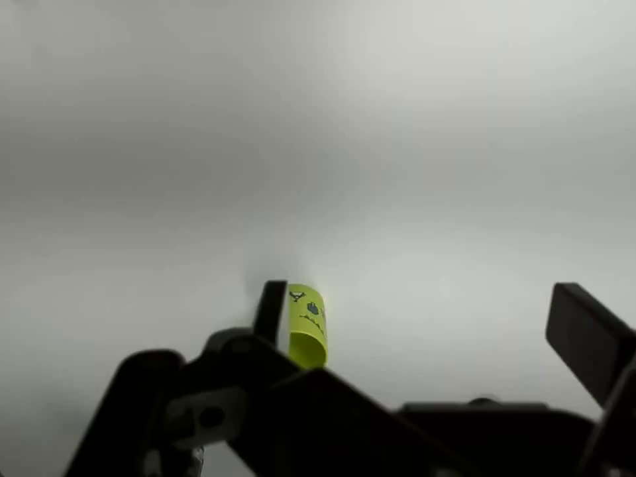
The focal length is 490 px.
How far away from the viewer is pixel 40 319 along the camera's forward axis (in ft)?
2.19

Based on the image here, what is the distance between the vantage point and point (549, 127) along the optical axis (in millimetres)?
548

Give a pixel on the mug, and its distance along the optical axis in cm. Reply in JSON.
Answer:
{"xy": [309, 318], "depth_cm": 60.0}

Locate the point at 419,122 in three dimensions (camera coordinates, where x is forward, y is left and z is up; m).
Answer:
(0.539, -0.113, 0.130)

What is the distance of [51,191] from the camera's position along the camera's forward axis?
569mm

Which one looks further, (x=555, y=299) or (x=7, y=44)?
(x=7, y=44)

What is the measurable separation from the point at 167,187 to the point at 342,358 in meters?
0.36

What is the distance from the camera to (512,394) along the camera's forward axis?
79.2 cm

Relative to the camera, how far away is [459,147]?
0.56m

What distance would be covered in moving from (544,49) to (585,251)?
0.28m

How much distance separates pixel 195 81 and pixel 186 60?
0.02 meters

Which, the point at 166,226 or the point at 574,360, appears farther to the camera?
the point at 166,226

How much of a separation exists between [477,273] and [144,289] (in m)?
0.45

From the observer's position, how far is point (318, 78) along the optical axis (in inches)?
20.13

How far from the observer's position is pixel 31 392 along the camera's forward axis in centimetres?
74.4

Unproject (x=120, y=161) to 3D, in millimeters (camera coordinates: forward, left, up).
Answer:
(553, 221, 87)

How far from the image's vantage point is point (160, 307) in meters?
0.67

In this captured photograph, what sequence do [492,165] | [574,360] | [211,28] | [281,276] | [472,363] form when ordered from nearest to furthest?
[574,360]
[211,28]
[492,165]
[281,276]
[472,363]
